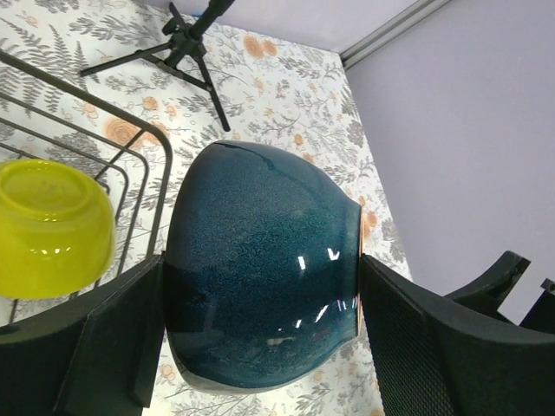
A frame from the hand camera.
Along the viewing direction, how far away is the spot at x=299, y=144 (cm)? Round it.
Approximately 61 cm.
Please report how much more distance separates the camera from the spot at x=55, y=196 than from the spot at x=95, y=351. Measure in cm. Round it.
Approximately 17 cm.
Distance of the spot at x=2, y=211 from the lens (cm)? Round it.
Approximately 22 cm.
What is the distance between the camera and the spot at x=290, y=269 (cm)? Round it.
Approximately 13 cm.
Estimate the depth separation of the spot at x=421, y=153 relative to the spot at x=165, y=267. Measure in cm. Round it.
Approximately 62 cm.
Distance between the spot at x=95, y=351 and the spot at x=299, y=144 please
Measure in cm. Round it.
Approximately 55 cm.
